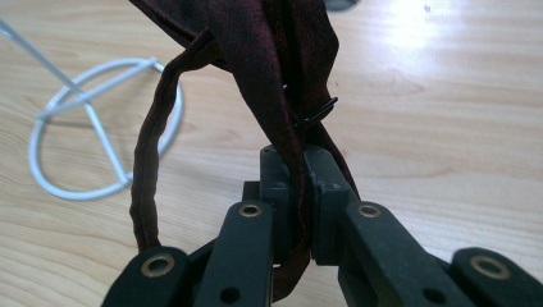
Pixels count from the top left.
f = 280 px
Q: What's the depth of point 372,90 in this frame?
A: Around 208 millimeters.
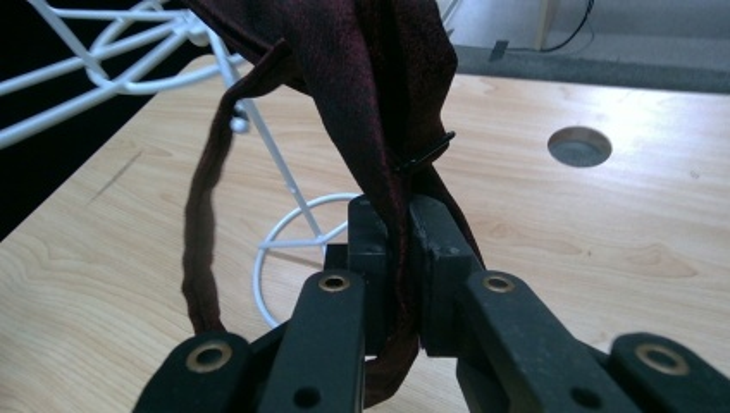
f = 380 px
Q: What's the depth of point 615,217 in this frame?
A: Around 279 millimeters.
